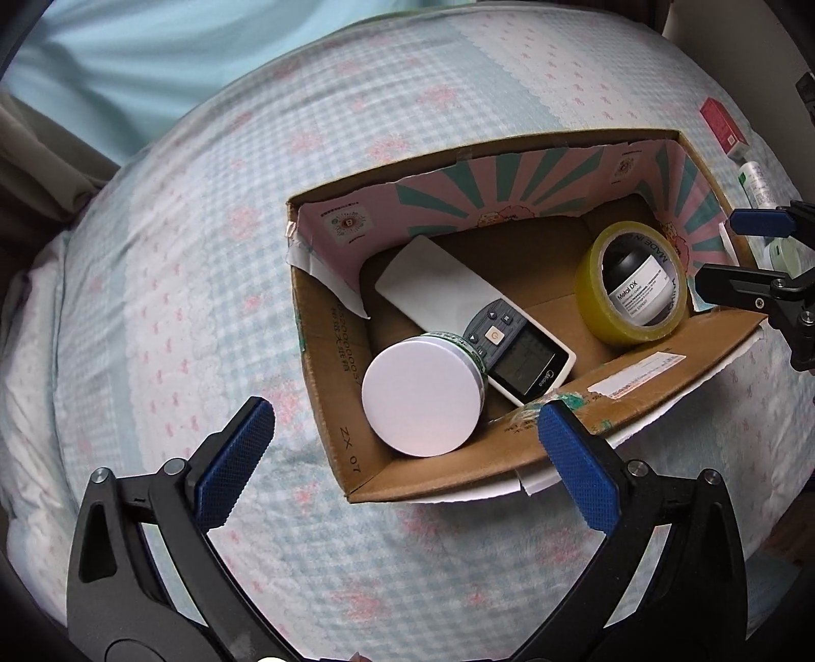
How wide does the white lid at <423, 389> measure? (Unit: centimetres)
approximately 7 cm
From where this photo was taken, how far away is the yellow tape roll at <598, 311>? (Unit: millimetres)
approximately 198 mm
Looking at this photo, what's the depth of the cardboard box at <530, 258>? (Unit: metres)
approximately 0.24 m
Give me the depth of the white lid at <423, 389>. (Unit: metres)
approximately 0.17 m
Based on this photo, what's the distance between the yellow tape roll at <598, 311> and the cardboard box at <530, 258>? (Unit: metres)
approximately 0.07 m
